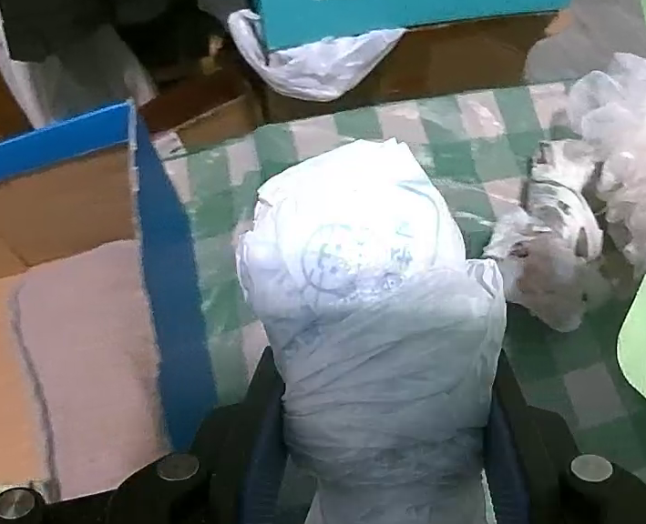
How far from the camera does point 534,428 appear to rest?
87 mm

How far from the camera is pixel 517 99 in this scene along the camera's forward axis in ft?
1.23

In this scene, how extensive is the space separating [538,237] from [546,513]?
0.777ft

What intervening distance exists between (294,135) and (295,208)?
0.27 metres

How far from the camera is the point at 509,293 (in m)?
0.27

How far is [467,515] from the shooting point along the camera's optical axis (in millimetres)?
99

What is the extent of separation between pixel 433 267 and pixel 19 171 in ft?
0.89

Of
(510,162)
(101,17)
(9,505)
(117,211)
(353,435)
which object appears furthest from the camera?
(101,17)

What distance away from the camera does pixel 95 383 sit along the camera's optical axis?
1.010ft

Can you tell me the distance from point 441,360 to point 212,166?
11.95 inches

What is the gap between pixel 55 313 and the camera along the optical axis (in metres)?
0.31

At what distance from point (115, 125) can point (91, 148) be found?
0.02 m

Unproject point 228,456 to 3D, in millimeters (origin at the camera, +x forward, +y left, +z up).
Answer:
(84, 15, -31)

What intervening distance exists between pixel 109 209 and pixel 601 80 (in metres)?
0.32

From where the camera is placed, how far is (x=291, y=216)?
0.10 metres

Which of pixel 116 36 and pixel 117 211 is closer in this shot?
pixel 117 211

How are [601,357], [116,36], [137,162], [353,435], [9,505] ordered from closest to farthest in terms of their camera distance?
[9,505]
[353,435]
[137,162]
[601,357]
[116,36]

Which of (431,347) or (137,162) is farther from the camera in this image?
(137,162)

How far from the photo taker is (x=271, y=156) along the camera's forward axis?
0.36m

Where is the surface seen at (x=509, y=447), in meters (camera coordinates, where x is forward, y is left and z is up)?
(0.085, -0.030, -0.031)

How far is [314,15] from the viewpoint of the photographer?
0.50 meters

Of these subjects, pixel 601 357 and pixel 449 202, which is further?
pixel 449 202

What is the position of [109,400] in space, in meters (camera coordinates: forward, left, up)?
(0.302, 0.125, -0.082)
